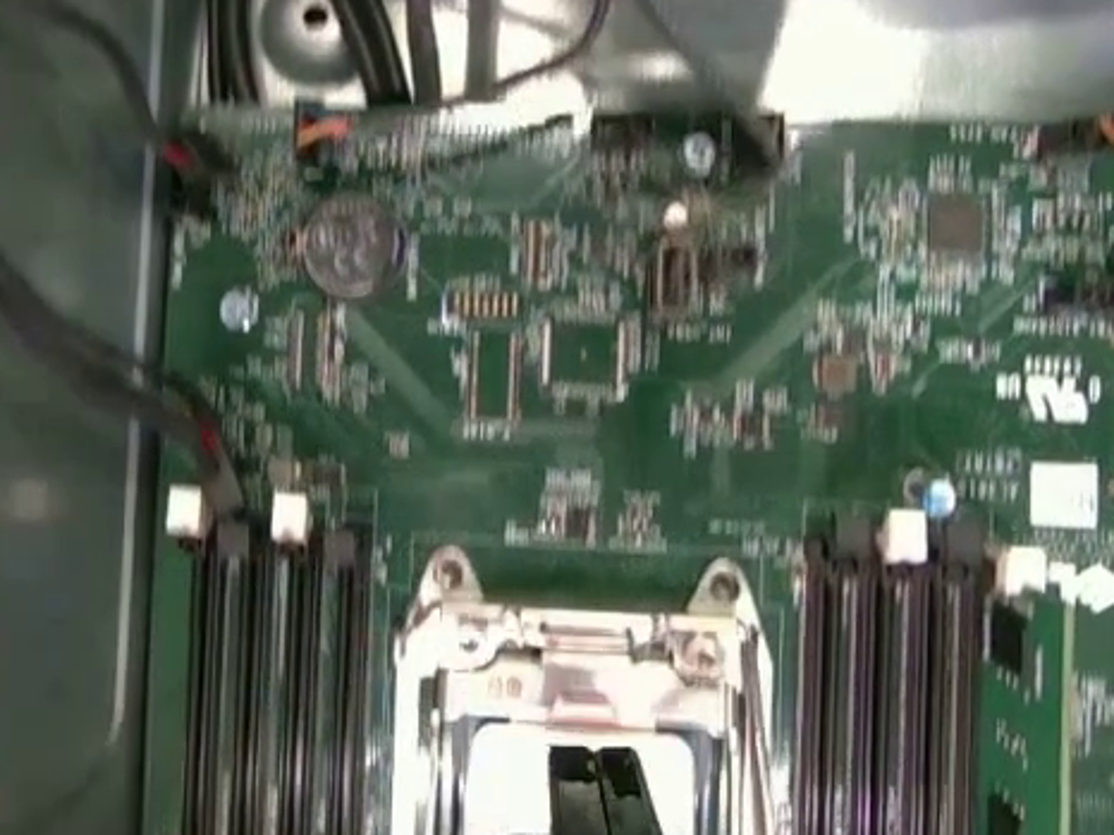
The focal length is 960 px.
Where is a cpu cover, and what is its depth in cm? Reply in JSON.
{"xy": [574, 673], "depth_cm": 18.5}
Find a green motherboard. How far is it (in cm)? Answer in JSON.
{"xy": [660, 374], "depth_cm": 19.3}
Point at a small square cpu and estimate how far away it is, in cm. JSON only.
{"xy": [505, 805], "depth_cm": 18.4}
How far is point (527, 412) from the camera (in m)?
0.20
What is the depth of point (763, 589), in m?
0.19
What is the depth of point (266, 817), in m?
0.19
